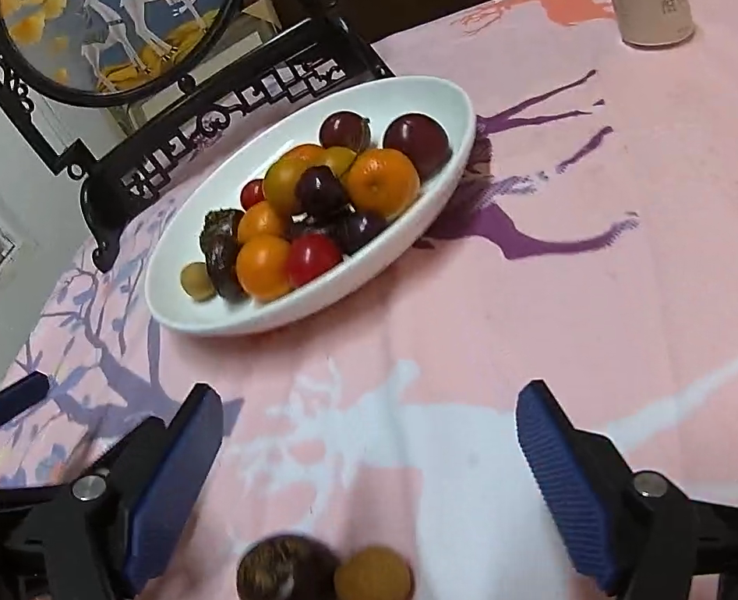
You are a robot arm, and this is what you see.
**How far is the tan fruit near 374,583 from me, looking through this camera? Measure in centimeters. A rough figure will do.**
roughly 13 cm

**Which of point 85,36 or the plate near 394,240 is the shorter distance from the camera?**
the plate near 394,240

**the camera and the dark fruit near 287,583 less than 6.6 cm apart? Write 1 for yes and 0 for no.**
0

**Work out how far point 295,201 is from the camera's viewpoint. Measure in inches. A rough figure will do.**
roughly 11 in

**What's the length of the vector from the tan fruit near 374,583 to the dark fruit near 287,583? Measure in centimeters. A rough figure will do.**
roughly 3 cm

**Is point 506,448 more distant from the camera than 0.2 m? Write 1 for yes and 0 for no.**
0

